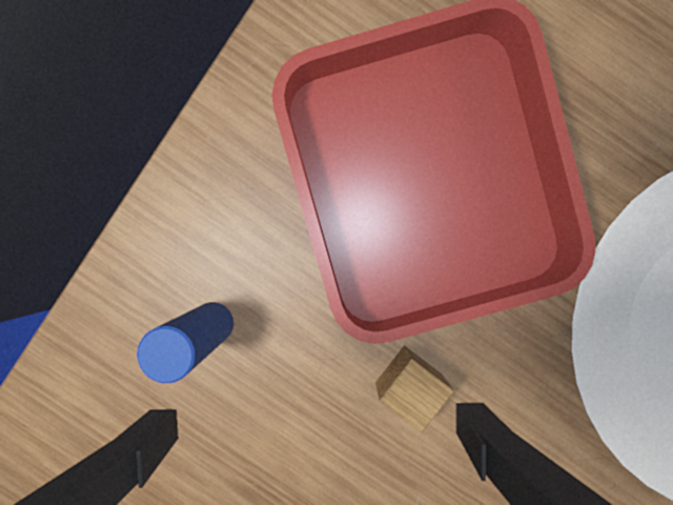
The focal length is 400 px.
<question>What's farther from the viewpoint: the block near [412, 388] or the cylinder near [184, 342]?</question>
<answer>Farther: the block</answer>
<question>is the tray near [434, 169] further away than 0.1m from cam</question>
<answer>Yep</answer>
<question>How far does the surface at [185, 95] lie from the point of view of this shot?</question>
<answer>Roughly 0.936m from the viewpoint.</answer>
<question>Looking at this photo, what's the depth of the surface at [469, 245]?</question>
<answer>About 0.275m from the camera.</answer>
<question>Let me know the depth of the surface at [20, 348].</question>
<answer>Maybe 1.013m.</answer>
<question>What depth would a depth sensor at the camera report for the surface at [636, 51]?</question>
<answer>0.272m.</answer>
